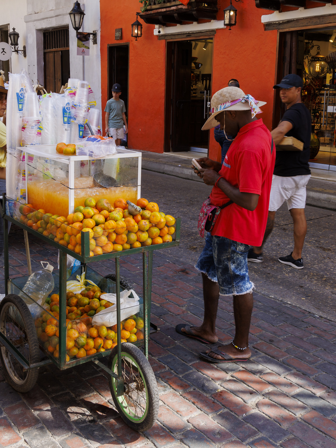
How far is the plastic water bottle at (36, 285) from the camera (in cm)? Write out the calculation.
Edge pixels: (52, 265), (31, 298)
Real size ≈ 26.4 cm
Size in the image = √((52 − 31)² + (298 − 265)²) = 39 px
Focal length ≈ 510 px
Distance = focal length × real size ÷ size in the image = 510 × 26.4 ÷ 39 = 345.2 cm
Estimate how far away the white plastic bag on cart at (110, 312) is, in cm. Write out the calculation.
Edge pixels: (92, 317), (139, 309)
Real size ≈ 28.6 cm
Size in the image = √((139 − 92)² + (317 − 309)²) = 48 px
Distance = focal length × real size ÷ size in the image = 510 × 28.6 ÷ 48 = 303.9 cm
